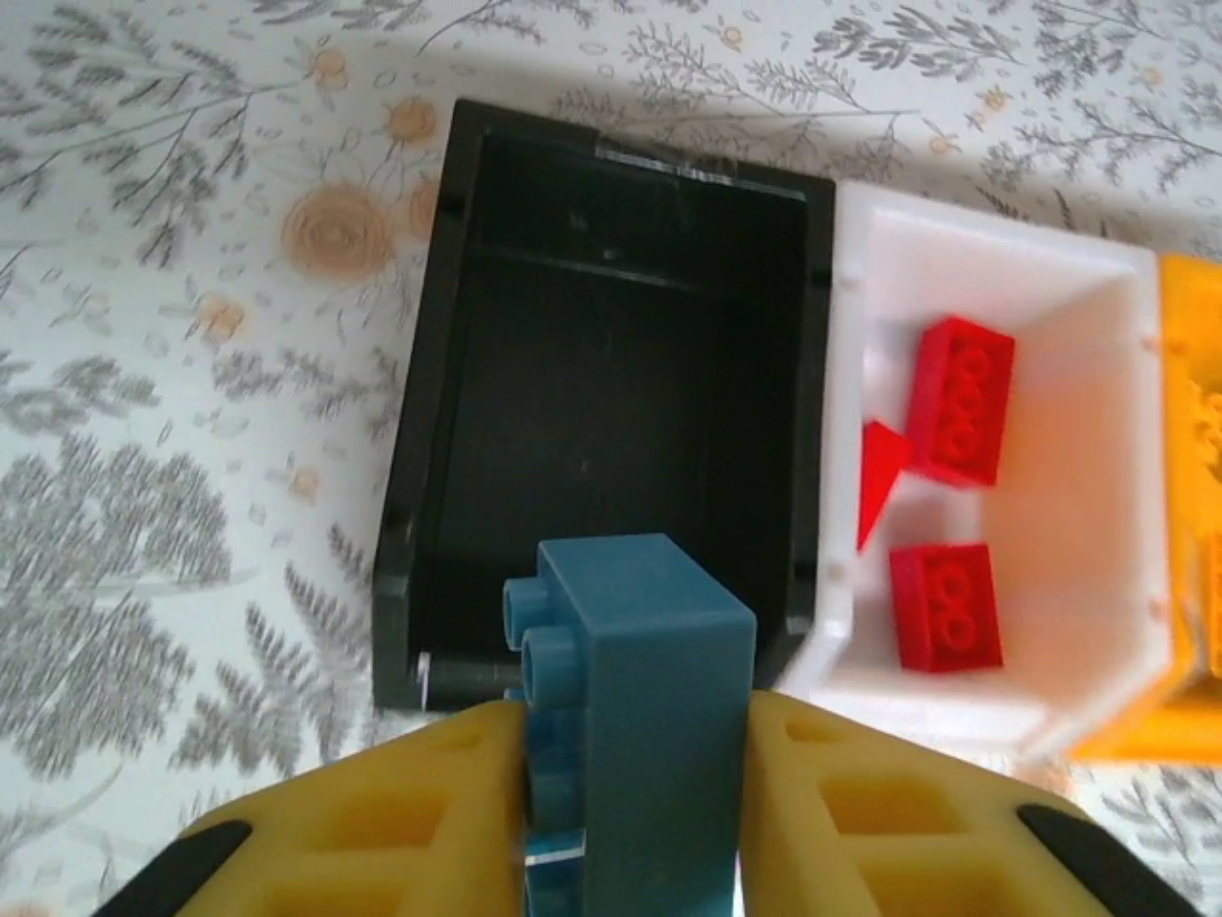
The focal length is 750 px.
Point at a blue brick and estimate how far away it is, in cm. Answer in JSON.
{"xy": [640, 650], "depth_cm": 7.7}
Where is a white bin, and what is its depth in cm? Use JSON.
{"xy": [993, 239], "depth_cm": 24.6}
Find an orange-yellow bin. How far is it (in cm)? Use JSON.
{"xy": [1188, 383], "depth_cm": 24.9}
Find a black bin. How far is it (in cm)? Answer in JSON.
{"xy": [430, 421], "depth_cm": 19.9}
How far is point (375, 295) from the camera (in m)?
0.278
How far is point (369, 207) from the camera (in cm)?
28.3
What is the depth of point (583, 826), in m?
0.080
